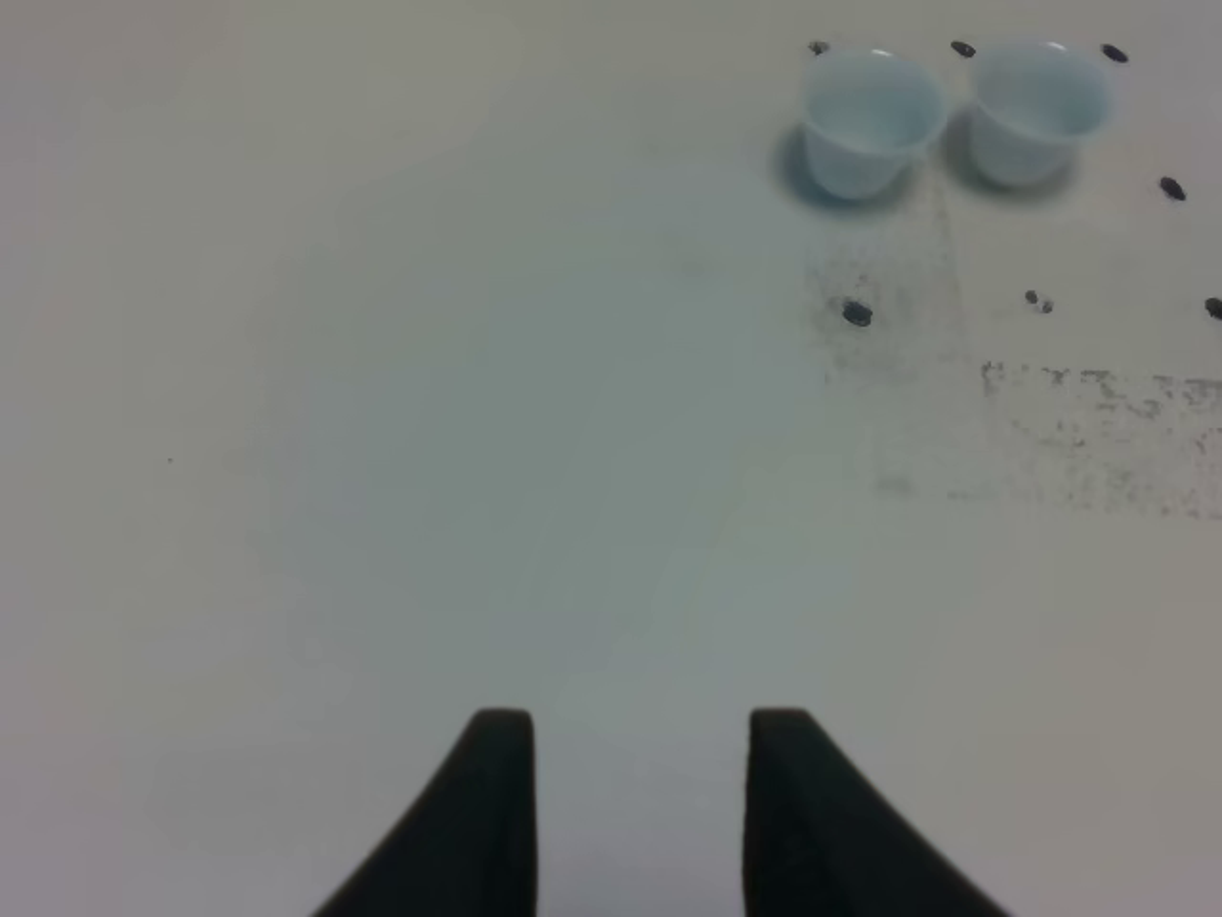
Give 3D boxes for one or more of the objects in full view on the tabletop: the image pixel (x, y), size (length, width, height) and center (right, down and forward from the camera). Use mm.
white cup: [867, 113], [53, 52, 45], [98, -123, 460] mm

